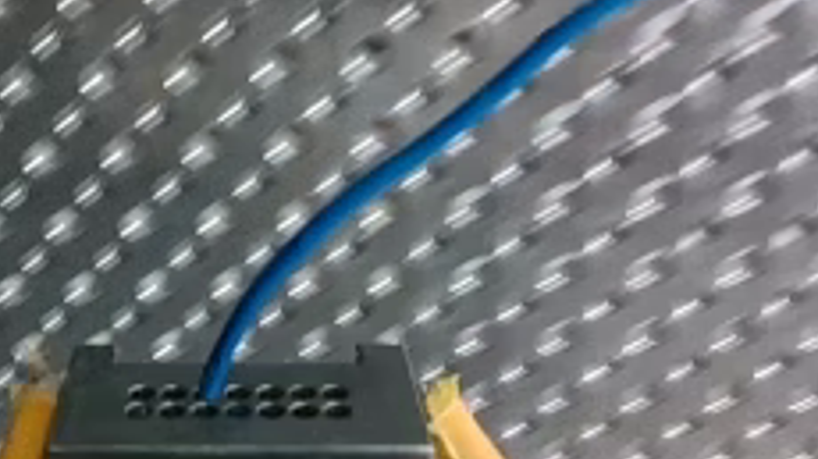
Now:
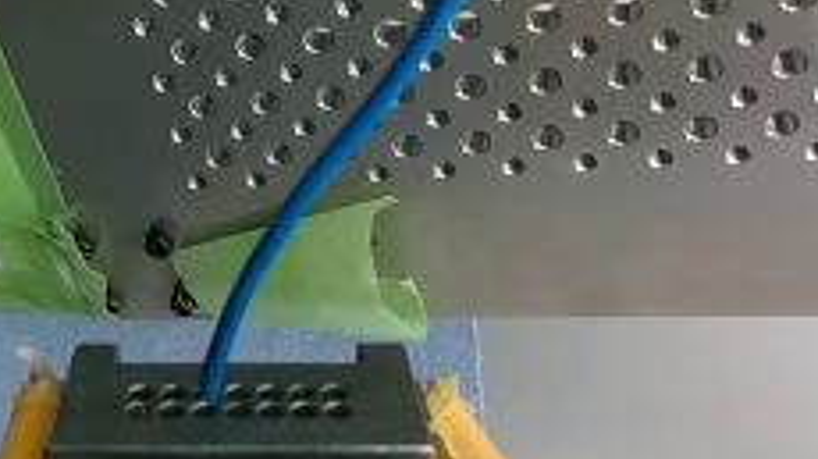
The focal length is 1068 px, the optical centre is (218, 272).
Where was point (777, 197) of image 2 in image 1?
out of view
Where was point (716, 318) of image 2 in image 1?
out of view
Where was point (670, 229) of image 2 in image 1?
out of view
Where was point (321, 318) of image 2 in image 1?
out of view
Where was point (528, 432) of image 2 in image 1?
out of view
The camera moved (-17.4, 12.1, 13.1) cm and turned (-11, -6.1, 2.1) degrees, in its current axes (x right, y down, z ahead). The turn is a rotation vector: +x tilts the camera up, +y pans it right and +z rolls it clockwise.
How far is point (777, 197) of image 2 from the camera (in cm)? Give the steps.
Same point in image 1: out of view, so can't triangulate
Depth by eye ≈ 31.3 cm
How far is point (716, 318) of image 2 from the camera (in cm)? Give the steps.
Same point in image 1: out of view, so can't triangulate
Depth by eye ≈ 36.6 cm
